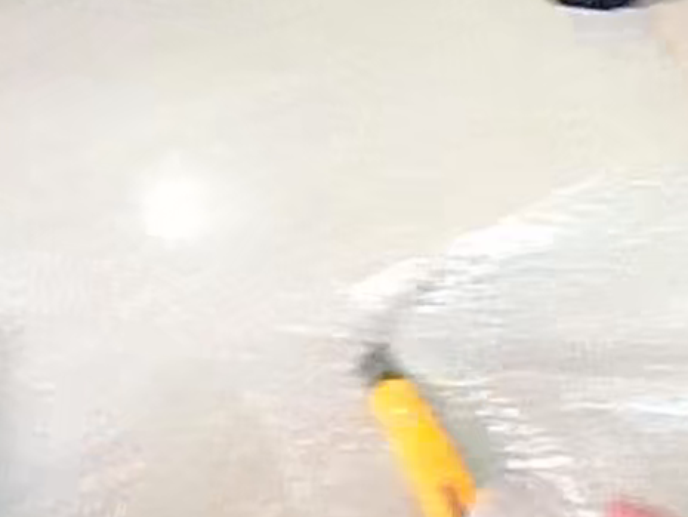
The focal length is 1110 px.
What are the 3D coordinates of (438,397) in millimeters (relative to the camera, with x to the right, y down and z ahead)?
(57, 83, 663)

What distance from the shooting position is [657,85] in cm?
73.7

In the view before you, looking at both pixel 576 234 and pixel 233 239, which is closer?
pixel 576 234

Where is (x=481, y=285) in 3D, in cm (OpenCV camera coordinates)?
(8.8, 1.7, 70.2)

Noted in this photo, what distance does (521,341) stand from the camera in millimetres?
682

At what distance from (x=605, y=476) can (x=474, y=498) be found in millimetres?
79

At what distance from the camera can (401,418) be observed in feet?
2.163

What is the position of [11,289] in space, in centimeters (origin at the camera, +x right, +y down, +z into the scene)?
(-22.1, 2.0, 78.7)

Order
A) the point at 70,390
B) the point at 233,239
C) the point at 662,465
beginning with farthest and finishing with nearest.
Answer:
1. the point at 233,239
2. the point at 70,390
3. the point at 662,465

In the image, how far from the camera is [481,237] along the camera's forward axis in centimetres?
72.0

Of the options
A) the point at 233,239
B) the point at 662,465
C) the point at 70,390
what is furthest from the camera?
the point at 233,239

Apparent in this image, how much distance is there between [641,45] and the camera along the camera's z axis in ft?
2.460

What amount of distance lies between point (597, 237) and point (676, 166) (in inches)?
2.95

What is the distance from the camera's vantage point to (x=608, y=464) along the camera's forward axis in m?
0.639

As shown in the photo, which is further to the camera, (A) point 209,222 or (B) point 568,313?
(A) point 209,222

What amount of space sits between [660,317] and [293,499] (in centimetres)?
25.2

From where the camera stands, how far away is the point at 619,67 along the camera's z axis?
2.467 ft

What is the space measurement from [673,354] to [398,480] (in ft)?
0.622

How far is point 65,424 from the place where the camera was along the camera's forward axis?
2.279 ft

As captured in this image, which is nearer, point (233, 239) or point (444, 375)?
point (444, 375)

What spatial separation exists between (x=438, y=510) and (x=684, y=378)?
0.176 meters

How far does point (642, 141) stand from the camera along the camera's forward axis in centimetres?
72.7

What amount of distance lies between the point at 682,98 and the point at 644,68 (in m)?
0.035
